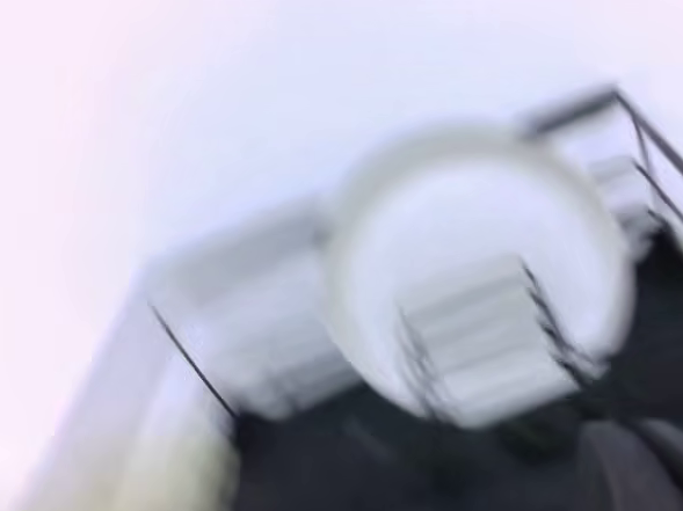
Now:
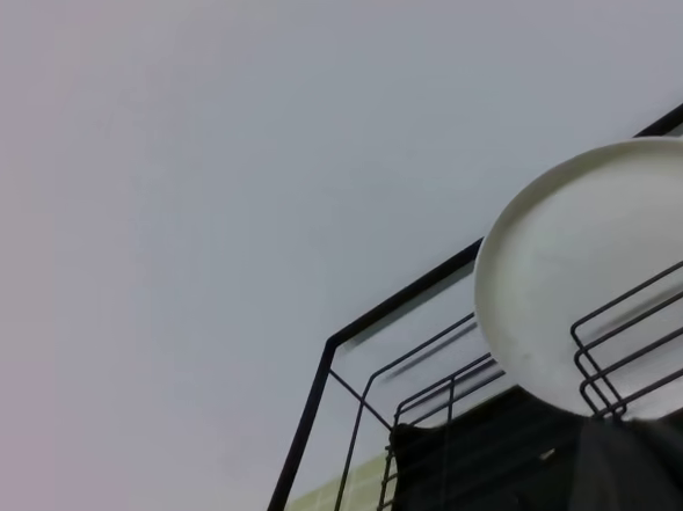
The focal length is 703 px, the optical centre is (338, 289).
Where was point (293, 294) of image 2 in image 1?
[127, 204]
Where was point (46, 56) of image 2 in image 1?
out of view
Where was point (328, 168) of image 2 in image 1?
[192, 77]
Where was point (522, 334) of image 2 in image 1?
[353, 285]
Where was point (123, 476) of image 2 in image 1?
out of view
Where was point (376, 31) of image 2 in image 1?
out of view
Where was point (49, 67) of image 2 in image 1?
out of view
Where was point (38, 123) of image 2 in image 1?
out of view
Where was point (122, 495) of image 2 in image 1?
out of view
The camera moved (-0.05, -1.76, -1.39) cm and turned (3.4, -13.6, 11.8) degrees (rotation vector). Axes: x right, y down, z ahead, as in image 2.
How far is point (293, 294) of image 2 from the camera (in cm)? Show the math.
Same point in image 1: (127, 204)
Lens distortion: small
Corrected for the turn = (127, 204) rotated by (-3.4, 13.6, -11.8) degrees = (291, 275)
Shift in y = 275 - 294 = -19 px
Pixels from centre = 275 - 289 = -14 px
Depth = (focal length * move down - pixels from centre * move ahead) / shift = (703 * (-1.76) - (-14) * (-1.39)) / (-19) = (-1237.28 - 19.46) / (-19) = -1256.74 / (-19) = 66.1 cm
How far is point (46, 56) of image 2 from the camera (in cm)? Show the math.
Same point in image 1: out of view, so can't triangulate
Depth by eye ~ 58.8 cm
